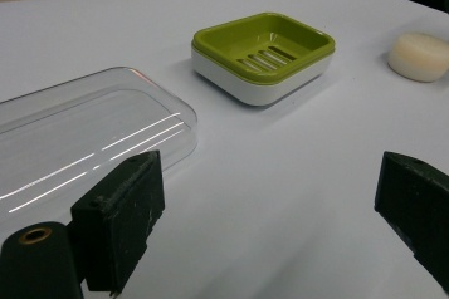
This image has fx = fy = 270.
Query: Planning a pinch grasp on the round cream-white soap bar: how wide is it? Reply in plain English.
Result: It measures about 2.5 inches.
Query: How far do you reckon the round cream-white soap bar seen at (421,54) is from the green soap dish seen at (262,53)? Reply in plain English.
Result: I'd say 7.0 inches.
